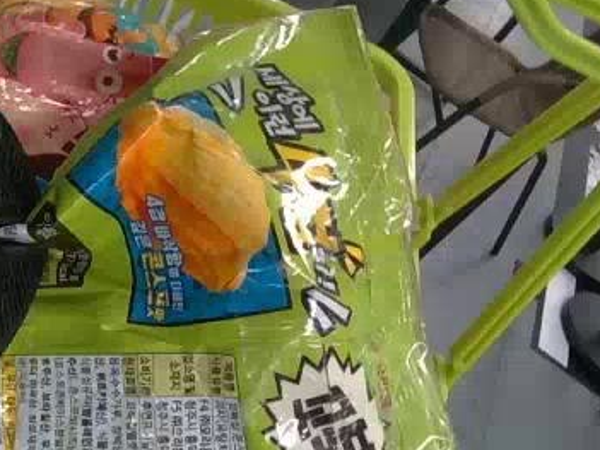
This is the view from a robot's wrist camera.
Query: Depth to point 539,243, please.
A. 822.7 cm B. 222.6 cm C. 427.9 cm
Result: B
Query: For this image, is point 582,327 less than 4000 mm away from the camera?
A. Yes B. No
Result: A
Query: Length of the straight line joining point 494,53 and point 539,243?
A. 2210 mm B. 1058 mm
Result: B
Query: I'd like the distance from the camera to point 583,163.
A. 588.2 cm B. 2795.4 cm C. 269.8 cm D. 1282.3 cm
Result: C
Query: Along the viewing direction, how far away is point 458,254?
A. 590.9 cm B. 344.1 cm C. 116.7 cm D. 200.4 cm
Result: D
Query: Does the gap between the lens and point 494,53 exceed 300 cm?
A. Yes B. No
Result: B
